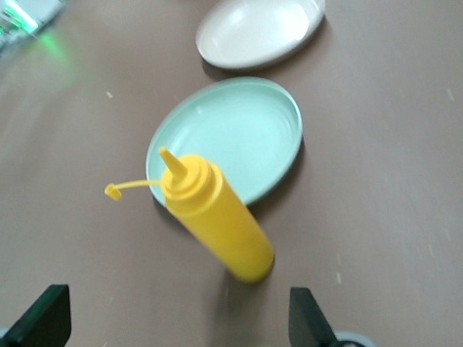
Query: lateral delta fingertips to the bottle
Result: 0.6 cm right
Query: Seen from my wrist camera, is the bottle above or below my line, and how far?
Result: 2.3 cm up
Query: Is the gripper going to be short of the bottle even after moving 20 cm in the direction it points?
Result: no
